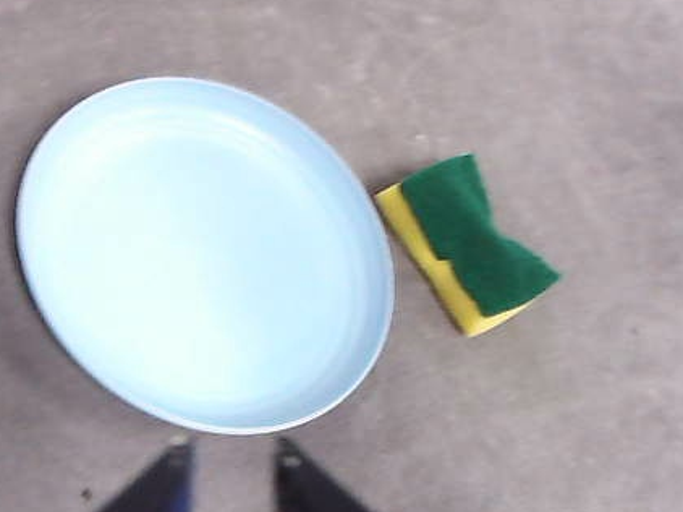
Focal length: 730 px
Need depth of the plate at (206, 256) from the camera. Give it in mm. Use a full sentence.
The camera is separated from the plate at (206, 256) by 394 mm.
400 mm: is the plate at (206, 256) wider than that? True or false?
false
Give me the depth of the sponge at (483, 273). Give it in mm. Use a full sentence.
From the viewpoint of this photo, the sponge at (483, 273) is 444 mm away.
